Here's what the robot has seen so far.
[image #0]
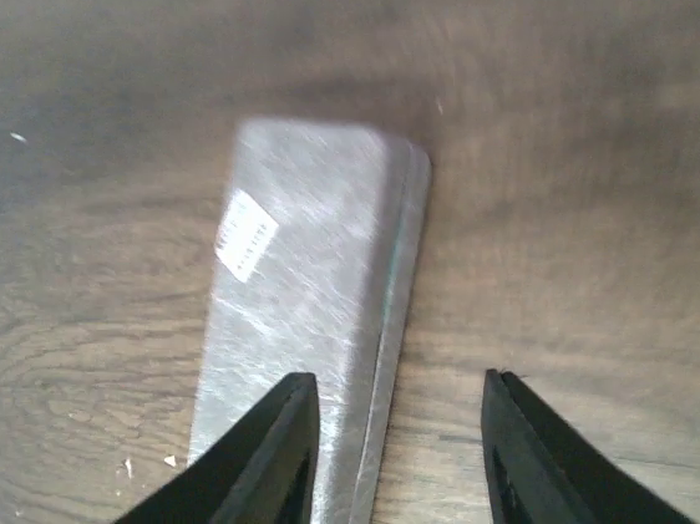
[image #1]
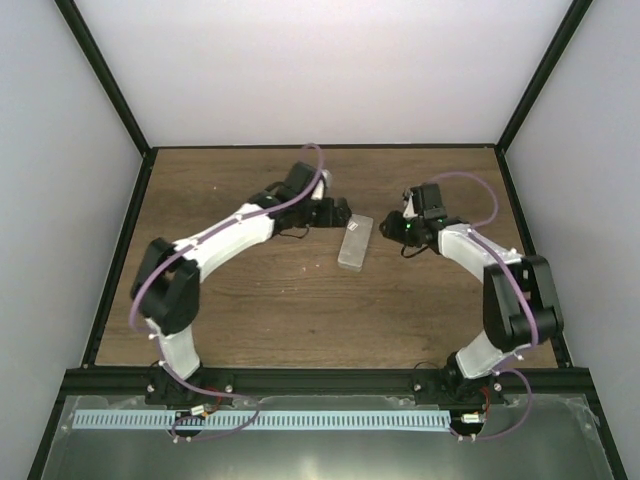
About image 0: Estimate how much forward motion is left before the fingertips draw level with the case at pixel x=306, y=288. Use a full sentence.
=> Ignoring sideways offset, the case at pixel x=306, y=288 is ahead of the fingertips along the gripper's axis by 6.3 cm.
